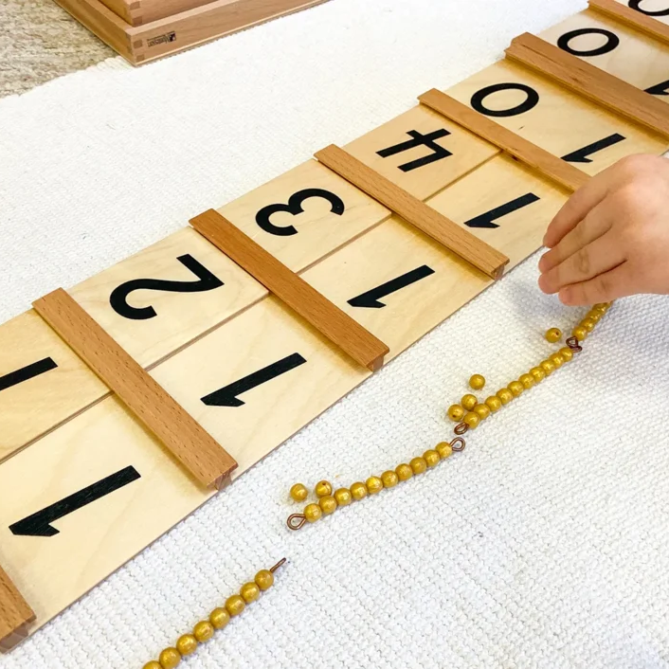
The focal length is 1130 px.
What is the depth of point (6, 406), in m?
0.437
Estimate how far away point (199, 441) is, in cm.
42.5
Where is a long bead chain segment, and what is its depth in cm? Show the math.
Pixel: (369, 484)
Opposite edges: (287, 519), (463, 443)
Apparent span = sqrt((463 - 287)**2 + (519 - 443)**2) = 192 px
Real span ~ 7.3 cm
Depth = focal length * real span / apparent span = 1130 * 7.3 / 192 = 43.0 cm
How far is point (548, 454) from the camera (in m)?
0.447
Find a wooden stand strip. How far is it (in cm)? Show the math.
Pixel: (138, 391)
Opposite edges: (45, 297), (228, 480)
Apparent span = sqrt((228 - 45)**2 + (480 - 297)**2) = 259 px
Real span ~ 10.1 cm
Depth = focal length * real span / apparent span = 1130 * 10.1 / 259 = 44.1 cm
